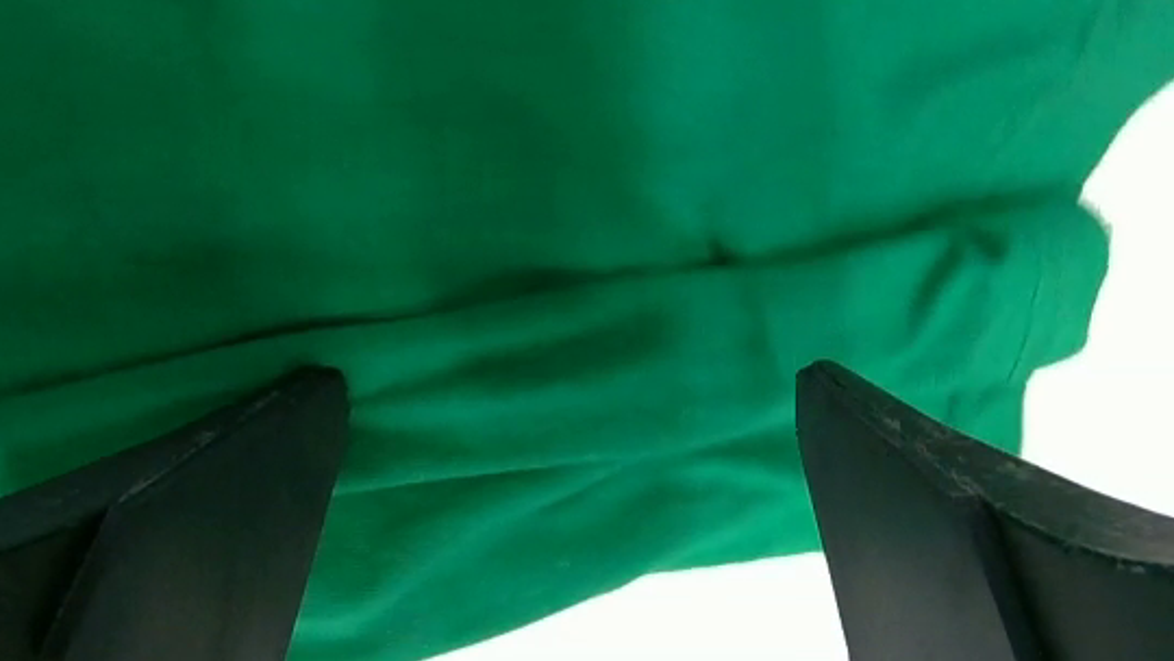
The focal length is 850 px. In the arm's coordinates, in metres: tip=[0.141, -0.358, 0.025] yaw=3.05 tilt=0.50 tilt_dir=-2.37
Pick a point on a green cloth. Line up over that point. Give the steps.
Green cloth: pixel (559, 146)
Spot straight below the gripper: (559, 370)
Gap right in the image ≈ 0.002 m
Gap up in the image ≈ 0.040 m
Image right, in the arm's axes = (cos(yaw), sin(yaw)) = (cos(3.05), sin(3.05)) = (-0.996, 0.091)
Image up, in the arm's axes = (-sin(yaw), cos(yaw)) = (-0.091, -0.996)
Move = gap right · image right + gap up · image up = 0.002 · (-0.996, 0.091) + 0.040 · (-0.091, -0.996) = (-0.006, -0.040) m
New position = tip + move = (0.141, -0.358) + (-0.006, -0.040) = (0.135, -0.398) m
Distance to move = √((-0.006)² + (-0.040)²) = 0.040 m
Lined up before moving (within 0.02 m)? 0.040 ≥ 0.02, so no
